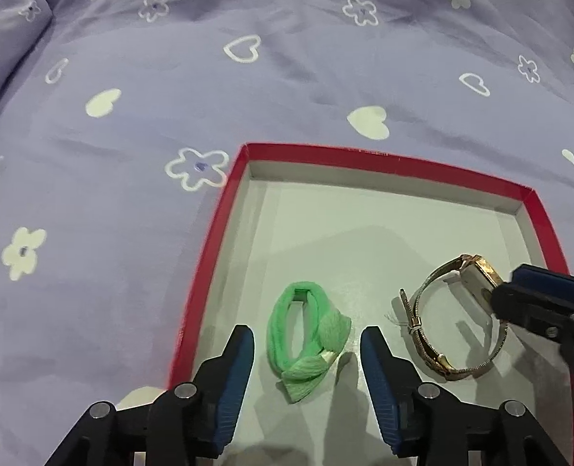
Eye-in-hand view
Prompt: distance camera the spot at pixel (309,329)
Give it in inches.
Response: 5.4 in

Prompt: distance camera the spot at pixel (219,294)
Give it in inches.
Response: 5.7 in

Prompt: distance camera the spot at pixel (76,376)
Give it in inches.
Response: 4.5 in

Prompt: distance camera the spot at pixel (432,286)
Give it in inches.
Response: 6.0 in

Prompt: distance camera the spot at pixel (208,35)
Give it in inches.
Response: 10.1 in

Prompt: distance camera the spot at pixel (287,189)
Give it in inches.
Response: 7.5 in

